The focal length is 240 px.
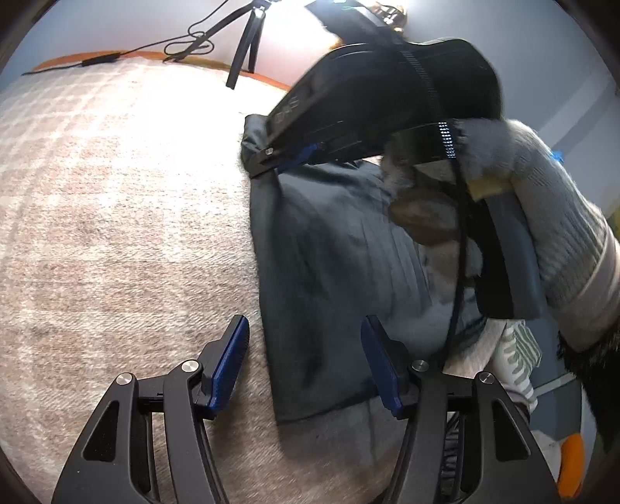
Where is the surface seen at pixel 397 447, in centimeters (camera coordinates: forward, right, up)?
(13.1, 6.8, -14.5)

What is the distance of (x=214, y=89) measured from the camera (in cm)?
25.0

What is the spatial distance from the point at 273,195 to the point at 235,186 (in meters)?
0.035

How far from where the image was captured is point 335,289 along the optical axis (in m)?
0.178

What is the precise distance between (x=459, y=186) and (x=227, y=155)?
19.1 centimetres

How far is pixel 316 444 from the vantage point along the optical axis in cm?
11.0

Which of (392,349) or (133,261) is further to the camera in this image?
(133,261)

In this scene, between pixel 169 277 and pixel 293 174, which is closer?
pixel 169 277

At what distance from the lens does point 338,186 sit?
24.0 centimetres

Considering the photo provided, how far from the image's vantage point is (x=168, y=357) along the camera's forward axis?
9.8 cm

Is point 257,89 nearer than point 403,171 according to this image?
No

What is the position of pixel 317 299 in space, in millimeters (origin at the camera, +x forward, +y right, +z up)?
(167, 6, -29)

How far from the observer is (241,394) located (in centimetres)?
10.7

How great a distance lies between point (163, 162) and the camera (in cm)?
15.4

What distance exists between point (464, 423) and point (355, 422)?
96 mm

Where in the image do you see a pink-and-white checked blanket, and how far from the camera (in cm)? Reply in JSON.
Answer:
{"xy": [116, 194], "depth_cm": 11.9}

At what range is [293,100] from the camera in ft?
0.290

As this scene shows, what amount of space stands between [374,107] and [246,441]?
159 mm
